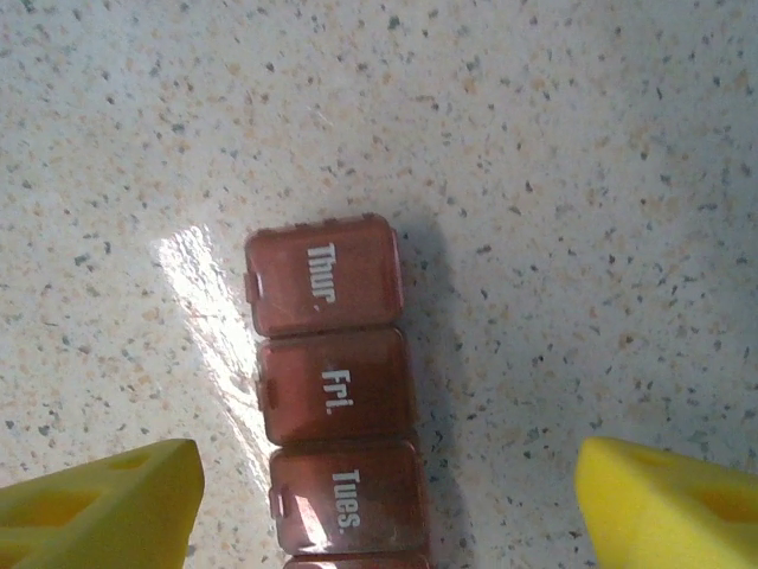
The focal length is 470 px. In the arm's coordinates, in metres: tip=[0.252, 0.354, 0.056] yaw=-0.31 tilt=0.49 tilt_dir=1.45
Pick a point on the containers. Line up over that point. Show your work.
Containers: at (331, 357)
Spot straight below the gripper: (397, 425)
Gap right in the image ≈ -0.017 m
Gap up in the image ≈ 0.018 m
Image right, in the arm's axes = (cos(yaw), sin(yaw)) = (cos(-0.31), sin(-0.31)) = (0.952, -0.305)
Image up, in the arm's axes = (-sin(yaw), cos(yaw)) = (0.305, 0.952)
Move = gap right × image right + gap up × image up = -0.017 × (0.952, -0.305) + 0.018 × (0.305, 0.952) = (-0.011, 0.022) m
New position = tip + move = (0.252, 0.354) + (-0.011, 0.022) = (0.241, 0.376) m
Length of the move = √((-0.011)² + 0.022²) = 0.025 m
Lined up before moving (within 0.02 m)? 0.025 ≥ 0.02, so no
